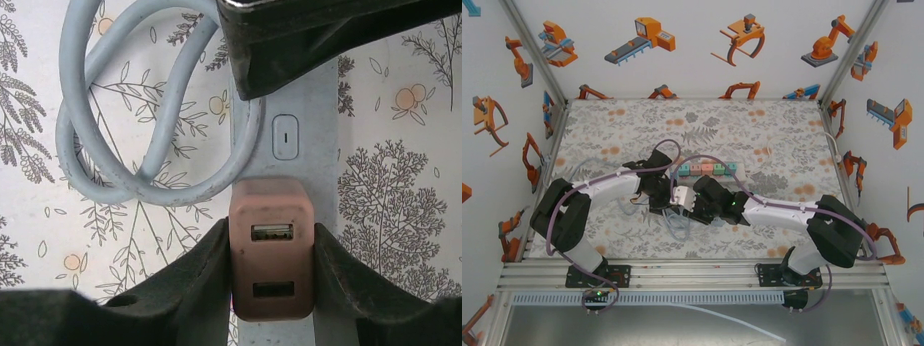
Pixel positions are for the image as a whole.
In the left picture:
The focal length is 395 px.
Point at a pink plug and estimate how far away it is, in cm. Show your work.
Position in the image: (273, 271)
Opposite edges: (231, 251), (313, 247)
Span in pixels = √((313 − 231)² + (251 − 247)²) = 82 px
Physical span ≈ 2.6 cm
Depth = focal length × physical span / span in pixels = 395 × 2.6 / 82 = 12.5 cm
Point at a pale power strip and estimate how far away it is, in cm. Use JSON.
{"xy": [299, 157], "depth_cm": 16.1}
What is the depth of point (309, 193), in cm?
16.4
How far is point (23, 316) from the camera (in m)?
0.034
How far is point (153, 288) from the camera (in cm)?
8.3
